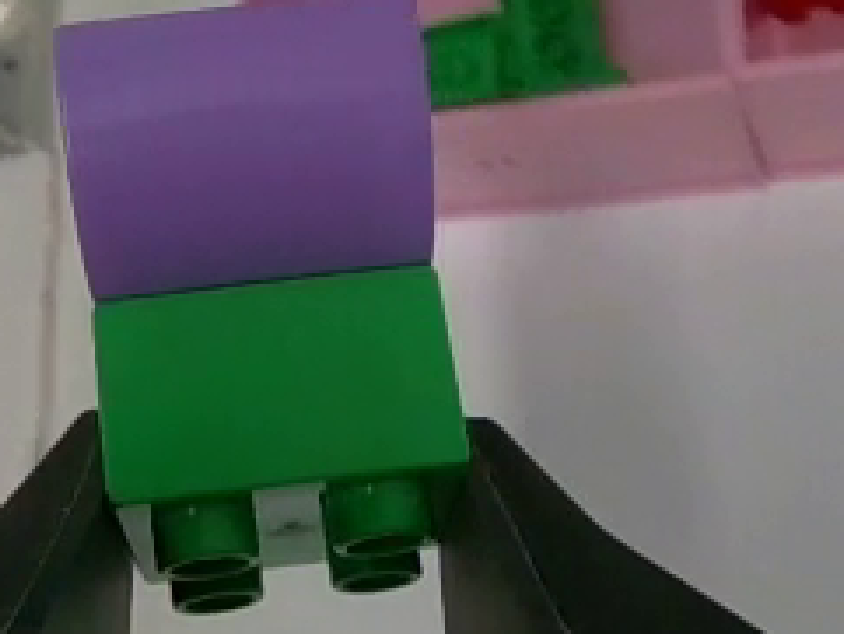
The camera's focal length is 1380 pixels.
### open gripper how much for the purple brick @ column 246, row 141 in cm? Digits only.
3.1

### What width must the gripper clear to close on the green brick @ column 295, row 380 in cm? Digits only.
1.8

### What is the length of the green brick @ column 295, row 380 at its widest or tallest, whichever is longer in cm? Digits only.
3.1

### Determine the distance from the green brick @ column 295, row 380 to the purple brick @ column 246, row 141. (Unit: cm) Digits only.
2.1

